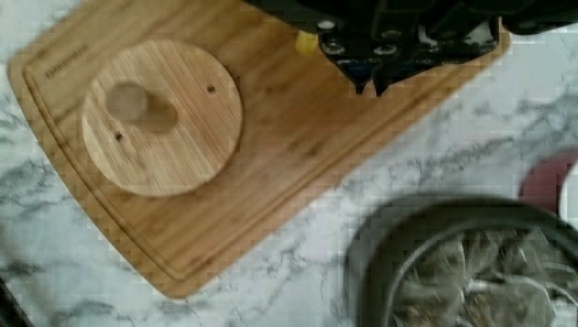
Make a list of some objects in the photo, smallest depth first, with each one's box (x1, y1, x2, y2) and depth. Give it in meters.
clear plastic bag: [394, 230, 578, 327]; 0.244 m
yellow object: [296, 31, 318, 56]; 0.332 m
round wooden lid: [82, 41, 243, 196]; 0.336 m
wooden cutting board: [10, 0, 507, 298]; 0.390 m

